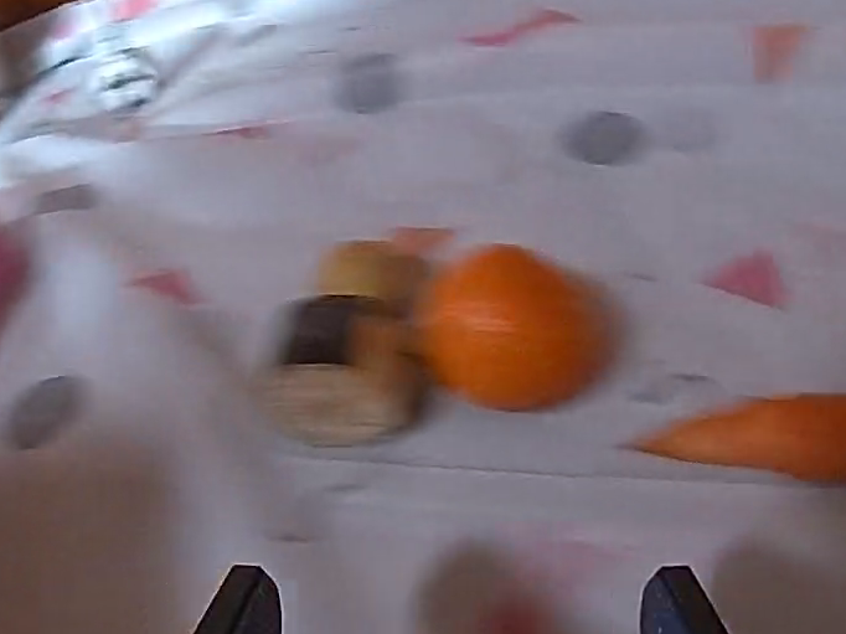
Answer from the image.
Would the carrot have to move rightward in the picture to reach its centre?
Answer:
no
If objects in the photo were listed from top to bottom, which of the carrot or the orange fruit at column 512, row 334 would come later?
Answer:
the carrot
If objects are stored in an array ordered by image column, with index 0 at the left, which gets index 0: the carrot or the orange fruit at column 512, row 334?
Answer:
the orange fruit
